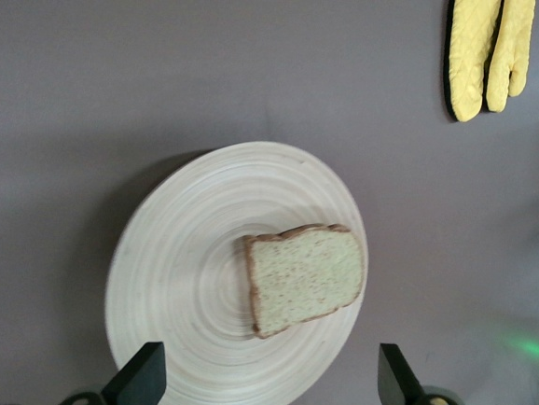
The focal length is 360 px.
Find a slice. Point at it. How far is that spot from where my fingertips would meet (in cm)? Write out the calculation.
Where the fingertips would meet: pixel (272, 364), depth: about 16.4 cm
Slice: pixel (307, 268), depth: about 40.7 cm
Forward = object depth - fingertip depth = 40.7 - 16.4 = 24.3 cm
Right of the fingertips: about 2.4 cm
Down from the fingertips: about -1.7 cm
Distance = sqrt(forward^2 + right^2 + down^2) = sqrt(24.3^2 + 2.4^2 + (-1.7)^2) = 24.5 cm
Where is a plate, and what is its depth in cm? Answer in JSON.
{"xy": [176, 291], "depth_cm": 34.0}
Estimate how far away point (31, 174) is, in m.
0.280
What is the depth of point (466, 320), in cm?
72.6
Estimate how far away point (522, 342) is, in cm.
92.1
